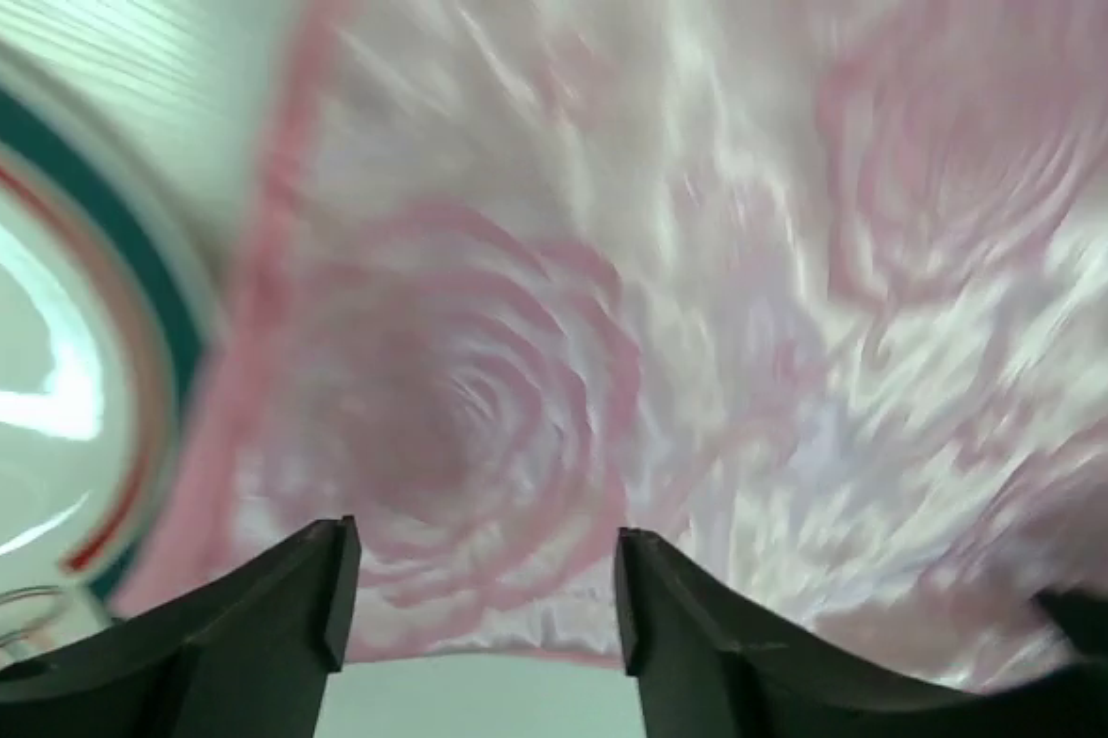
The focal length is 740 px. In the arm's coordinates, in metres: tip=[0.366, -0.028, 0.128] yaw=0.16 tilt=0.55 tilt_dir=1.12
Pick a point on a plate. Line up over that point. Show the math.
Plate: at (2, 377)
Where the gripper would land: (386, 377)
Offset right in the picture ~ -0.110 m
Offset up in the picture ~ 0.009 m
Picture right, in the arm's axes = (cos(yaw), sin(yaw)) = (cos(0.16), sin(0.16)) = (0.987, 0.159)
Picture up, in the arm's axes = (-sin(yaw), cos(yaw)) = (-0.159, 0.987)
Move = offset right * picture right + offset up * picture up = -0.110 * (0.987, 0.159) + 0.009 * (-0.159, 0.987) = (-0.110, -0.009) m
Target = tip + move = (0.366, -0.028) + (-0.110, -0.009) = (0.256, -0.037) m
Distance to move = sqrt((-0.110)**2 + (-0.009)**2) = 0.110 m
Lined up already (within 0.02 m)? 0.110 >= 0.02, so no
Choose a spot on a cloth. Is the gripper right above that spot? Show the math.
Cloth: at (662, 283)
Where the gripper would land: (386, 377)
Offset right in the picture ~ 0.096 m
Offset up in the picture ~ 0.025 m
Picture right, in the arm's axes = (cos(yaw), sin(yaw)) = (cos(0.16), sin(0.16)) = (0.987, 0.159)
Picture up, in the arm's axes = (-sin(yaw), cos(yaw)) = (-0.159, 0.987)
Move = offset right * picture right + offset up * picture up = 0.096 * (0.987, 0.159) + 0.025 * (-0.159, 0.987) = (0.091, 0.040) m
Target = tip + move = (0.366, -0.028) + (0.091, 0.040) = (0.457, 0.012) m
Distance to move = sqrt(0.091**2 + 0.040**2) = 0.099 m
Lined up (within 0.02 m)? 0.099 >= 0.02, so no
